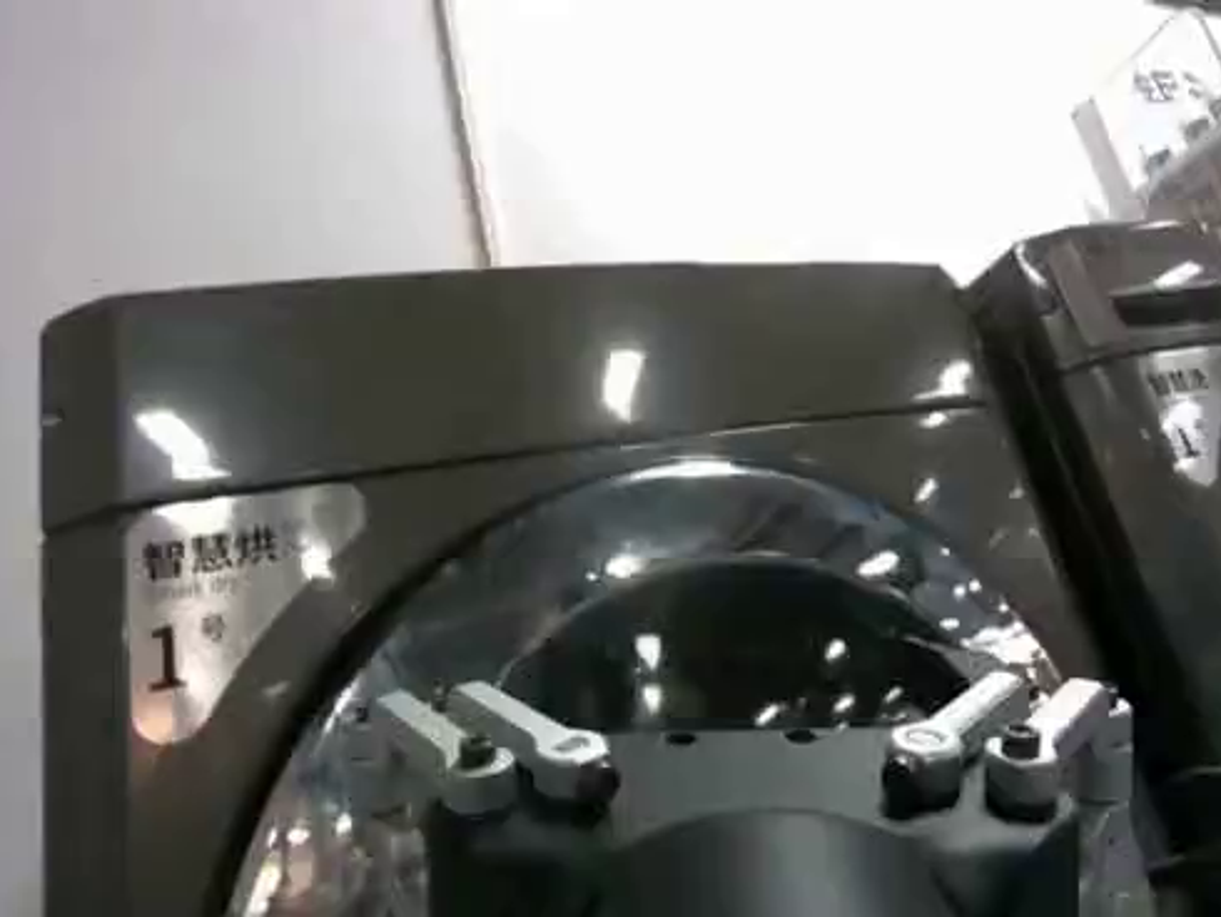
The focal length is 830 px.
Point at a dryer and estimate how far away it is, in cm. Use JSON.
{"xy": [387, 477], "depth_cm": 46.4}
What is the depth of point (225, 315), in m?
0.48
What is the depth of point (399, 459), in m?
0.47
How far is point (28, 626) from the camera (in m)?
0.97
